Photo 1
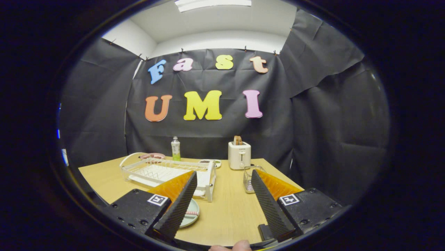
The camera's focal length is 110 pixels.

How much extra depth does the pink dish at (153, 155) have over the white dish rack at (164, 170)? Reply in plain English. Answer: The pink dish at (153, 155) is farther by 0.258 m.
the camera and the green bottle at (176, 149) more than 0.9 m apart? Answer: no
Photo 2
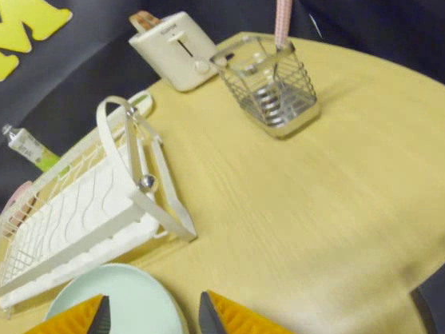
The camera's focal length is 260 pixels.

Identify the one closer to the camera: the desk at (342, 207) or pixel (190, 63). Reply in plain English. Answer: The desk at (342, 207) is closer to the camera.
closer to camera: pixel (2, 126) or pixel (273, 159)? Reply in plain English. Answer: Pixel (273, 159), I think.
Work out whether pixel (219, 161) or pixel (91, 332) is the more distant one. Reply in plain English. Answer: Pixel (219, 161), by depth.
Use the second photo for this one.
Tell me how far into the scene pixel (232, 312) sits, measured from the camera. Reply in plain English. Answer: The depth is 0.110 m.
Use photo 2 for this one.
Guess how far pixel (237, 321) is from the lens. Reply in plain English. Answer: 0.101 m, roughly.
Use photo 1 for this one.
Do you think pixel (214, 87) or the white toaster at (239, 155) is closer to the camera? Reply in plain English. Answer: The nearer one is the white toaster at (239, 155).
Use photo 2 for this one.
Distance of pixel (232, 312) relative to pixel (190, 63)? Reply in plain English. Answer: About 0.485 m.
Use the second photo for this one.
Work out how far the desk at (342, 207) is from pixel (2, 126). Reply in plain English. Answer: Roughly 0.953 m in a straight line.
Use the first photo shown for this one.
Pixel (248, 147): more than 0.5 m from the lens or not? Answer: yes
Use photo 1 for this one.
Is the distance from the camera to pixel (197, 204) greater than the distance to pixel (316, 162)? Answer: no
